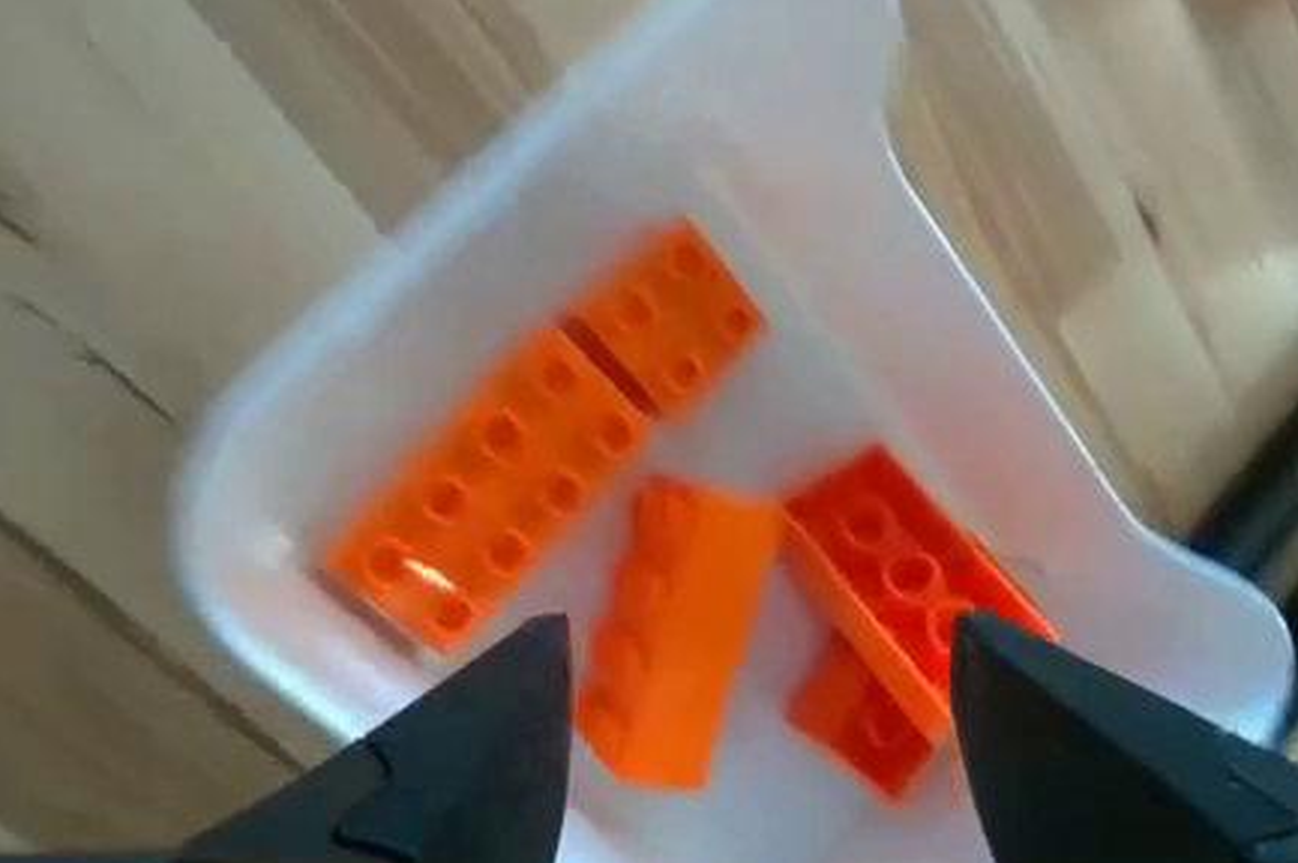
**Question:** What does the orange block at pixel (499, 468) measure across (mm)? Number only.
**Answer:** 31

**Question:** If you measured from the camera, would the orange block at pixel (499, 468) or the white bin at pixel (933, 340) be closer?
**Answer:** orange block

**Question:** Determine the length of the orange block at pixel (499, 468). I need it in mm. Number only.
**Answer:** 65

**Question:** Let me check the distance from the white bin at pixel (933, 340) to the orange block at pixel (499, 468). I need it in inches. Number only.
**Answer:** 4.5

